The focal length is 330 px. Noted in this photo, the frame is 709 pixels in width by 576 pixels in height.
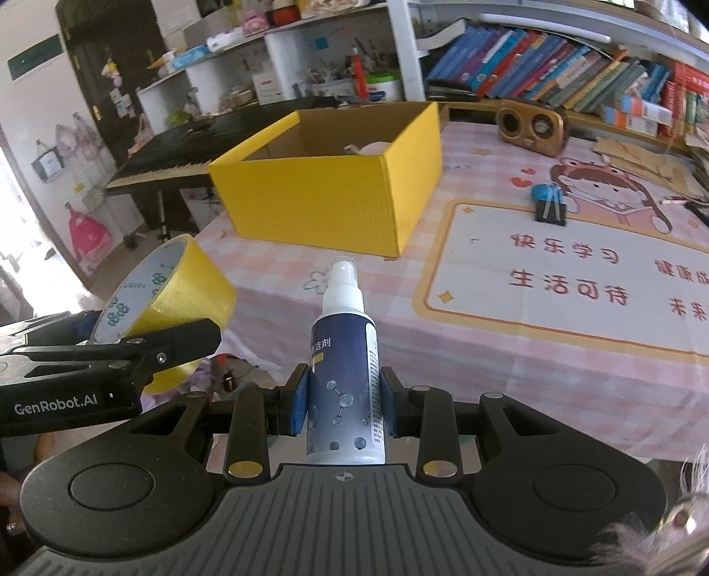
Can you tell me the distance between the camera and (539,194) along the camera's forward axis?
346 millimetres

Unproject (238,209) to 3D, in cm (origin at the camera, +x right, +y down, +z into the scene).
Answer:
(-13.2, -10.8, 40.1)

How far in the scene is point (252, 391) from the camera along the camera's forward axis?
0.088m

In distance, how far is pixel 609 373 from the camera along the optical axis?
19.8 centimetres

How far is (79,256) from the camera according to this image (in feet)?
6.121

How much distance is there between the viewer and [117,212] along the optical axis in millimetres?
2063

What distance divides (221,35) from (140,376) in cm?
112.3

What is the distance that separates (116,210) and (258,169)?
2421 millimetres

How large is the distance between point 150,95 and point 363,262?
1.417 m

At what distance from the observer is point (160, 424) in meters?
0.070

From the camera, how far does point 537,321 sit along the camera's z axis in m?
0.251

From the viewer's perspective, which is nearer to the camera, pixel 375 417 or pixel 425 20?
pixel 375 417

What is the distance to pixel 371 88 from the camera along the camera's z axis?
72.6 centimetres

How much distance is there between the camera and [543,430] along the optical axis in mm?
65

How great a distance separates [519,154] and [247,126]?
2.215ft

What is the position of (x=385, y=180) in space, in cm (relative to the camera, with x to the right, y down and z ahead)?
(4.0, -10.3, 28.7)

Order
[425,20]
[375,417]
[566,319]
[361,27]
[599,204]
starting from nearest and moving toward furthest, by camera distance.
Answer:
[375,417] → [566,319] → [599,204] → [425,20] → [361,27]

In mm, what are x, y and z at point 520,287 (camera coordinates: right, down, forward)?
(169, -6, 281)

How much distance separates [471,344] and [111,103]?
7.869 ft

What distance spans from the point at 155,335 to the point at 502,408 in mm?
130

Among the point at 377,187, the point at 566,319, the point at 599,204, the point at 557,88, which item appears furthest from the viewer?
the point at 557,88

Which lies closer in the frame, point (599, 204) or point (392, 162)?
point (392, 162)

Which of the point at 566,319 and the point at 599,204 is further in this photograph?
the point at 599,204
